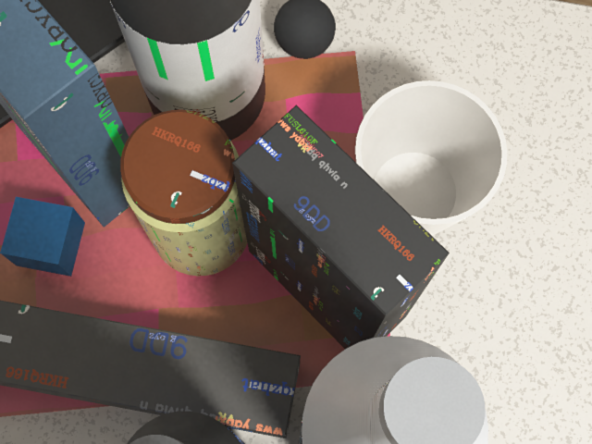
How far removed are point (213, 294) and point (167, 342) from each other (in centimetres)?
5.7

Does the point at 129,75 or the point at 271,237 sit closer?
the point at 271,237

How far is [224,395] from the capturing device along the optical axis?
1.802 feet

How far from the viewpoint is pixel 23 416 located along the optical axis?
23.10 inches

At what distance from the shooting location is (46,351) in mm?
555

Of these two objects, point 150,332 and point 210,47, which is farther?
point 150,332

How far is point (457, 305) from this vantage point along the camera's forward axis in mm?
605

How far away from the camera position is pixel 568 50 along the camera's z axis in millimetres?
649

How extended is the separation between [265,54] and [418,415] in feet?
1.31

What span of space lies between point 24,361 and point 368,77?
280 millimetres

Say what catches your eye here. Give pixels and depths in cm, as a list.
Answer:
- box (332, 231): 43.2 cm
- cup (433, 151): 61.6 cm

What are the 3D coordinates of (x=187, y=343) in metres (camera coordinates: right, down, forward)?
(-0.062, 0.069, 0.557)

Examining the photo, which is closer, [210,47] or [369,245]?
[369,245]

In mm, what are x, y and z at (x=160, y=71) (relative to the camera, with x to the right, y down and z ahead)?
(-72, -80, 522)

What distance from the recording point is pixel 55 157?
1.588 feet

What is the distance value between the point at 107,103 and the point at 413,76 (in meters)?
0.24

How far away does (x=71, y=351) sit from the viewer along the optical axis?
555 mm

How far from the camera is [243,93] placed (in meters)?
0.57
